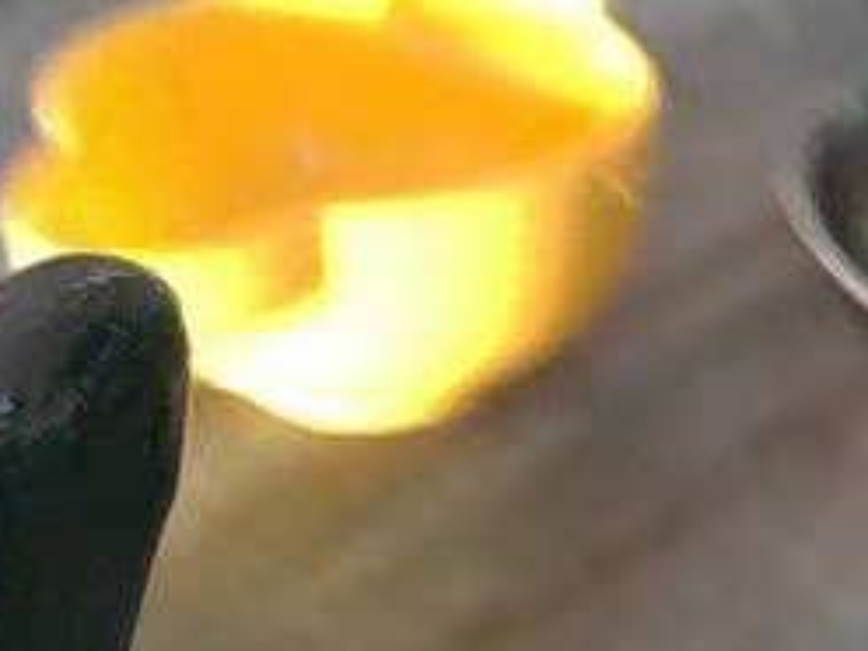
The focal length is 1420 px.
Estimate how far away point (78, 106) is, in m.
0.25
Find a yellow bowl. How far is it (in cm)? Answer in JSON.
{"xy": [376, 250], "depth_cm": 20.8}
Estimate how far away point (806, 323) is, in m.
0.26
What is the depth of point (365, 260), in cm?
20.8
